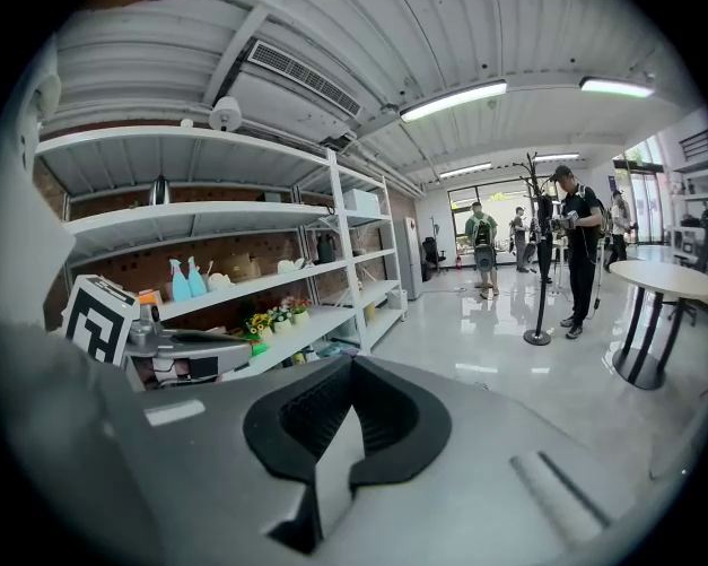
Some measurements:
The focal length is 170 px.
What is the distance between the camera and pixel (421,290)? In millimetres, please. 3239
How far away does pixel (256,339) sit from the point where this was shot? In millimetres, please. 996
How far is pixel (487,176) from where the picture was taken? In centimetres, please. 362.7
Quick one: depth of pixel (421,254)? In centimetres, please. 513.1
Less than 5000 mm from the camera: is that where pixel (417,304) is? yes
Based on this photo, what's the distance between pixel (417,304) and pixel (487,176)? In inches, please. 173.3
